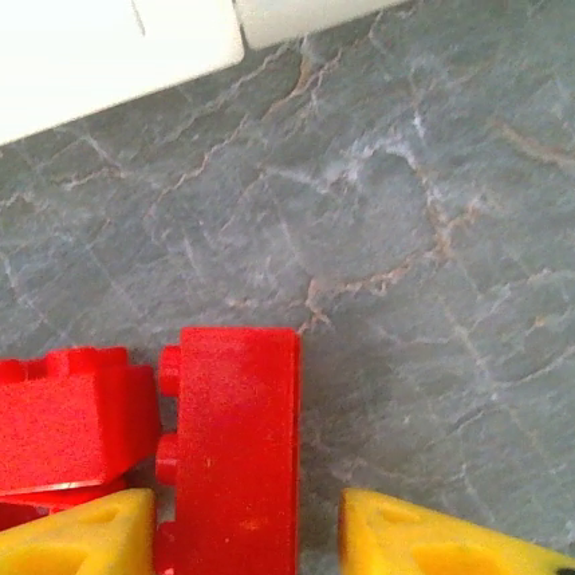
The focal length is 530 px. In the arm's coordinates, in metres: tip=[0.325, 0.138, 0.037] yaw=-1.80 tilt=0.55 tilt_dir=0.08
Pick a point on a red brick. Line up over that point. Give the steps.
Red brick: at (235, 456)
Spot straight below the gripper: (248, 514)
Gap right in the picture ≈ -0.002 m
Gap up in the picture ≈ 0.012 m
Picture right, in the arm's axes = (cos(yaw), sin(yaw)) = (cos(-1.80), sin(-1.80)) = (-0.227, -0.974)
Picture up, in the arm's axes = (-sin(yaw), cos(yaw)) = (0.974, -0.227)
Move = gap right · picture right + gap up · picture up = -0.002 · (-0.227, -0.974) + 0.012 · (0.974, -0.227) = (0.012, -0.001) m
Goal = tip + move = (0.325, 0.138) + (0.012, -0.001) = (0.337, 0.137) m
Distance to move = √(0.012² + (-0.001)²) = 0.012 m
Lined up before the move (within 0.02 m)? 0.012 < 0.02, so yes
